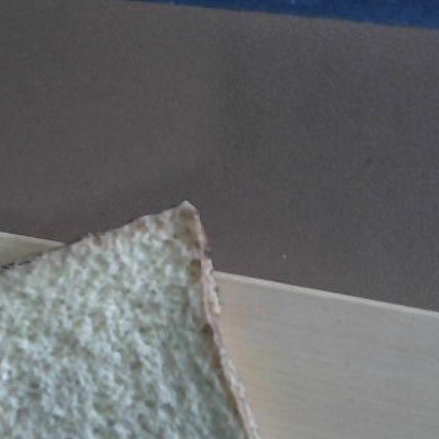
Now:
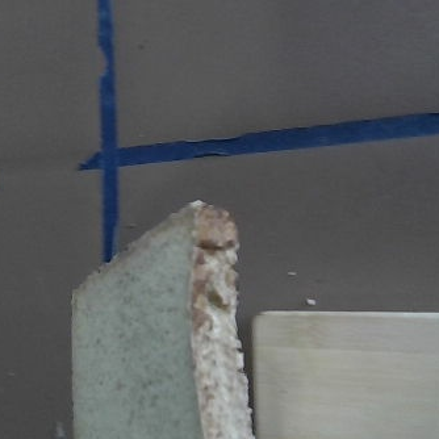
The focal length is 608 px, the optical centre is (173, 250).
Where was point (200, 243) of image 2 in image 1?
moved
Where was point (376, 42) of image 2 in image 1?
out of view
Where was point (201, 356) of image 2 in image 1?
moved
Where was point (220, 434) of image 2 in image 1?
moved
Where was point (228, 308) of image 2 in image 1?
moved
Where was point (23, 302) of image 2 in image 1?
out of view
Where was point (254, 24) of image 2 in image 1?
out of view
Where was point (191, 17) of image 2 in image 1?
out of view
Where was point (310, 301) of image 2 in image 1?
out of view
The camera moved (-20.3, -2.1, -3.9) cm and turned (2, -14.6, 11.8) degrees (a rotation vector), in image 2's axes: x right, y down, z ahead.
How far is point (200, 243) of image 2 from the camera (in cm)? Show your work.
In image 1: it moved, so can't triangulate
Depth ~ 15.3 cm
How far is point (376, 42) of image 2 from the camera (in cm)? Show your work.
In image 1: out of view, so can't triangulate
Depth ~ 28.9 cm
